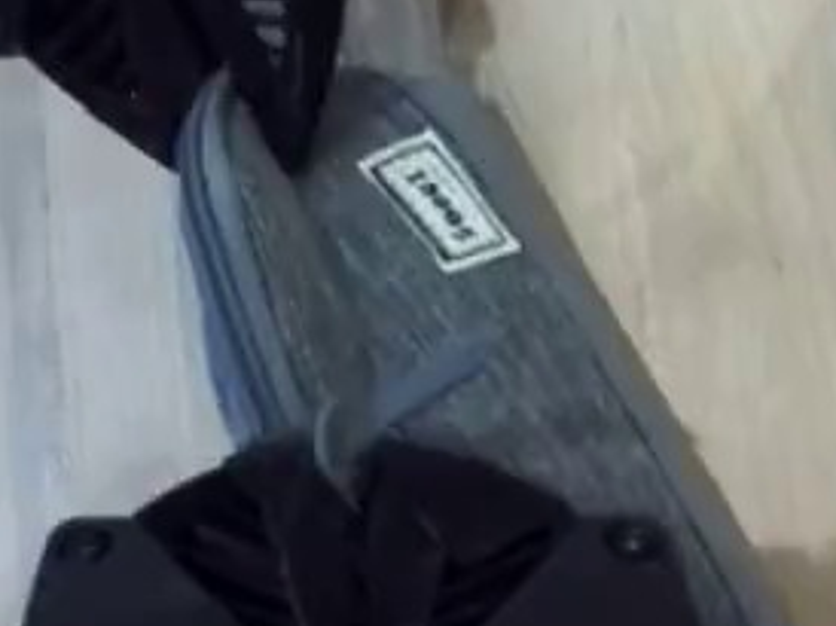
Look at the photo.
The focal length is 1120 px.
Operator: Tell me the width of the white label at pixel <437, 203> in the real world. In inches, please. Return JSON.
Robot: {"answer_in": 0.7}
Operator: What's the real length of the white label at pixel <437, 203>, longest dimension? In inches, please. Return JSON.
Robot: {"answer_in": 1.3}
